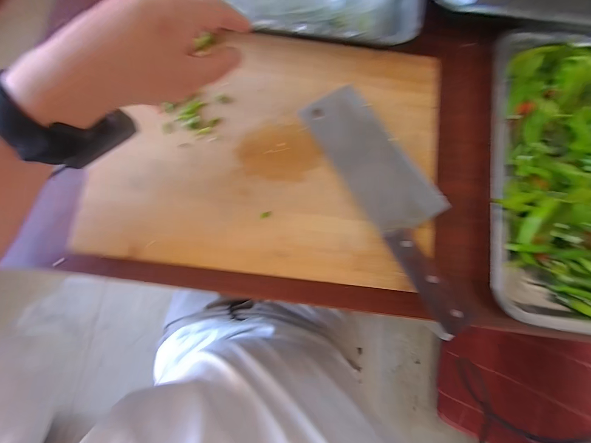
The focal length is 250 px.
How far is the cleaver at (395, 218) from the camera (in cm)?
28.2
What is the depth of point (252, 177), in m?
0.283
